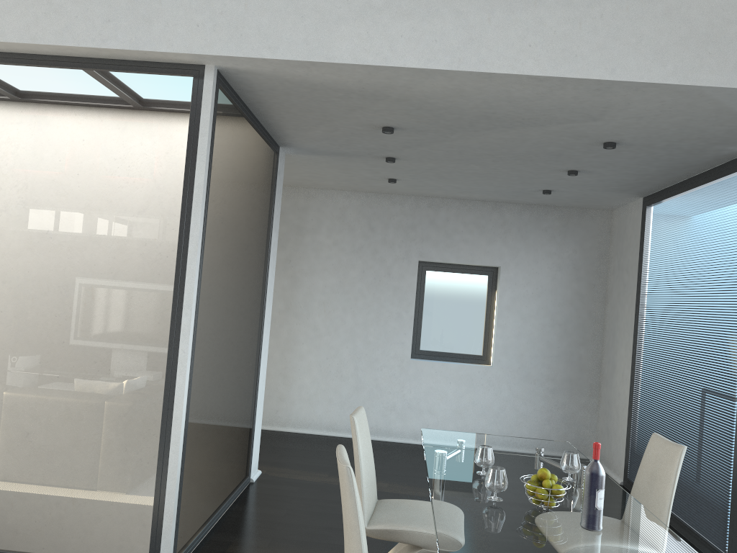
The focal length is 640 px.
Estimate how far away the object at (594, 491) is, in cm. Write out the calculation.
Opposite edges: (597, 441), (591, 531)
Real span ~ 34.3 cm
Apparent span = sqrt((597 - 591)**2 + (531 - 441)**2) = 90 px
Distance from the camera = focal length * real span / apparent span = 640 * 34.3 / 90 = 243.9 cm
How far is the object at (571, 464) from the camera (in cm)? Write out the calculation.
Opposite edges: (568, 451), (571, 481)
Real span ~ 15.1 cm
Apparent span = sqrt((571 - 568)**2 + (481 - 451)**2) = 30 px
Distance from the camera = focal length * real span / apparent span = 640 * 15.1 / 30 = 322.1 cm
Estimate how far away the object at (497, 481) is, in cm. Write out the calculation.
Opposite edges: (496, 466), (496, 501)
Real span ~ 15.2 cm
Apparent span = 501 - 466 = 35 px
Distance from the camera = focal length * real span / apparent span = 640 * 15.2 / 35 = 277.9 cm
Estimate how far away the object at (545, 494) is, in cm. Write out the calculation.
Opposite edges: (520, 478), (570, 490)
Real span ~ 21.4 cm
Apparent span = sqrt((570 - 520)**2 + (490 - 478)**2) = 51 px
Distance from the camera = focal length * real span / apparent span = 640 * 21.4 / 51 = 268.5 cm
